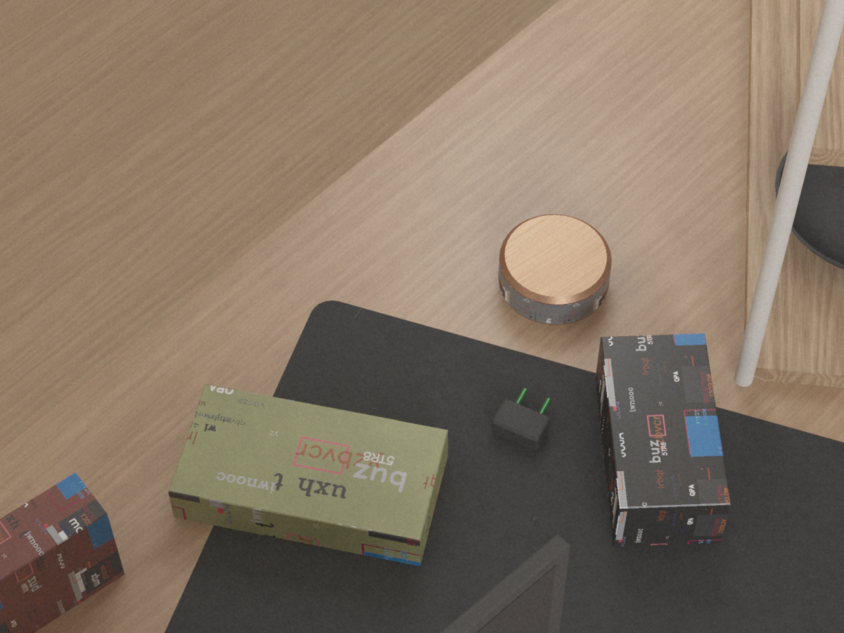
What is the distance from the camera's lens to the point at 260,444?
134.1 centimetres

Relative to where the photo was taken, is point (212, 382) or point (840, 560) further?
point (212, 382)

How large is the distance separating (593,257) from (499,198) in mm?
114

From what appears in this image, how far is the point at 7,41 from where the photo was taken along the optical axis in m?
2.89

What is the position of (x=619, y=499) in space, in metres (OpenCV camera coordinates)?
(0.134, 0.124, 1.294)

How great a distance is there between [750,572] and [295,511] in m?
0.32

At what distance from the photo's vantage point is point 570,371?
4.660 feet

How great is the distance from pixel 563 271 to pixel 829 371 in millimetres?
210

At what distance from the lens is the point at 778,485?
1.36 meters

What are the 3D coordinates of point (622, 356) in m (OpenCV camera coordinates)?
(0.143, 0.028, 1.360)

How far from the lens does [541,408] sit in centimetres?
139.0

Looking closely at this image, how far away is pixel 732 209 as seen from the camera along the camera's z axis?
1.51 metres

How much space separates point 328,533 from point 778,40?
59.0cm

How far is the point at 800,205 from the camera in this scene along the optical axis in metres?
1.48

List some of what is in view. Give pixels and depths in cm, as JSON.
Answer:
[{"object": "can", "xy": [554, 269], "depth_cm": 143.1}]

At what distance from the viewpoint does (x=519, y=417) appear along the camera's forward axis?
1.38 m

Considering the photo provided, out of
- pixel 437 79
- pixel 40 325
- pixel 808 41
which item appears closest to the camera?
pixel 808 41
